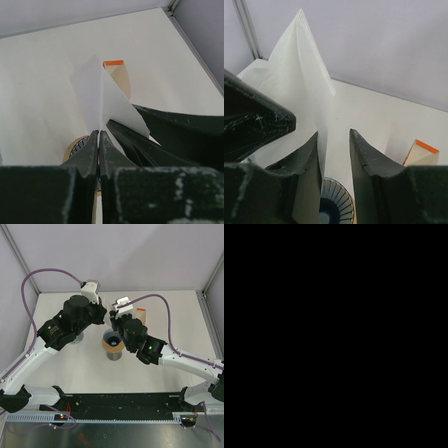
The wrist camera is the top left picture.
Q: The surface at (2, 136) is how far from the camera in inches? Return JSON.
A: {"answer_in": 18.2}
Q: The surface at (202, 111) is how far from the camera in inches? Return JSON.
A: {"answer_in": 25.7}
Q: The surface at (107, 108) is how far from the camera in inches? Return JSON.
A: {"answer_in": 6.7}
